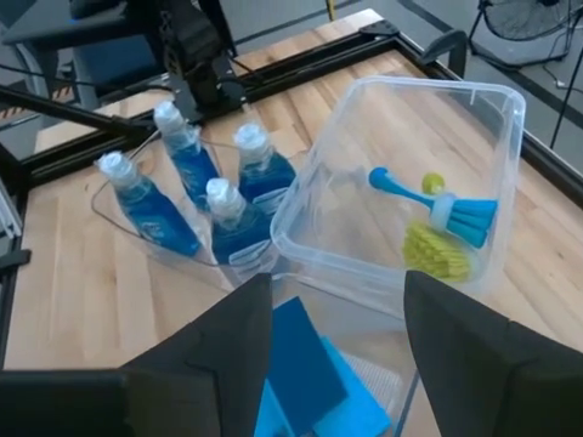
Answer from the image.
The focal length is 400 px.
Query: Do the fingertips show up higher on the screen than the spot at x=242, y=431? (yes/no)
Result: yes
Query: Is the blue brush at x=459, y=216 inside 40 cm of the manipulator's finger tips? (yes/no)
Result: yes
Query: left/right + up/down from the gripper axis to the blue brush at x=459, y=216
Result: 10.8 cm right and 4.7 cm down
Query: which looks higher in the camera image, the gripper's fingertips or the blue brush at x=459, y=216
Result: the blue brush at x=459, y=216
